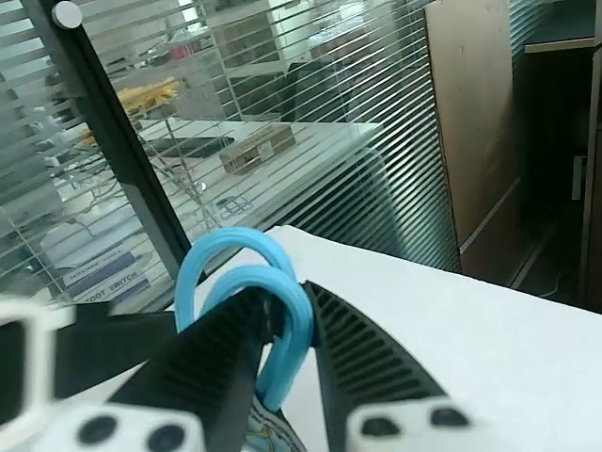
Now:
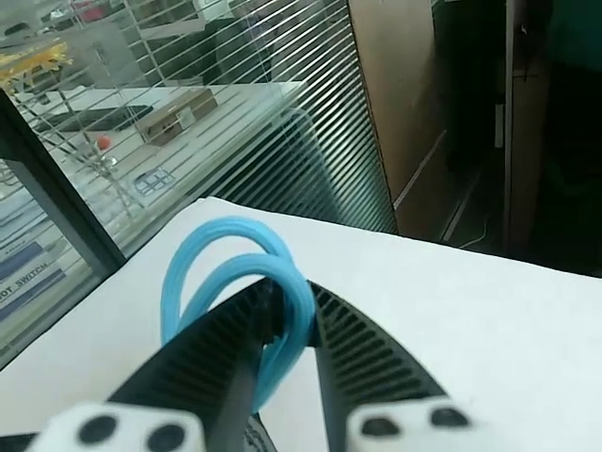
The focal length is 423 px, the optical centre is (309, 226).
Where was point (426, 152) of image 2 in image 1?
[498, 199]
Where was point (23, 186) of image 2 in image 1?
[128, 203]
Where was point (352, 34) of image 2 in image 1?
[431, 81]
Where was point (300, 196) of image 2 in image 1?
[367, 232]
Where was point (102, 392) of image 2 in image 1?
hidden
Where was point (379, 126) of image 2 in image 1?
[451, 170]
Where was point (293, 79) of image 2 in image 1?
[370, 121]
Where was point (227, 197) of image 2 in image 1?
[300, 226]
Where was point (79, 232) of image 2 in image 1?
[167, 247]
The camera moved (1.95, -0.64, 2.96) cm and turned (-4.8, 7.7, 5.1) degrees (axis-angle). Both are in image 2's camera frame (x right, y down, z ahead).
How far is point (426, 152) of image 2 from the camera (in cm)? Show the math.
In image 1: (498, 199)
Lens distortion: small
Without the rotation = (498, 199) rotated by (4.8, -7.7, -5.1) degrees = (430, 152)
Parallax in x = 430 − 426 = 4 px, too small to triangulate
Estimated depth ≈ 149.5 cm
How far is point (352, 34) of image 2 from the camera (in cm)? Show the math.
In image 1: (431, 81)
Lens distortion: small
Without the rotation = (431, 81) rotated by (4.8, -7.7, -5.1) degrees = (360, 37)
Parallax in x = 360 − 352 = 8 px, too small to triangulate
Estimated depth ≈ 105.0 cm
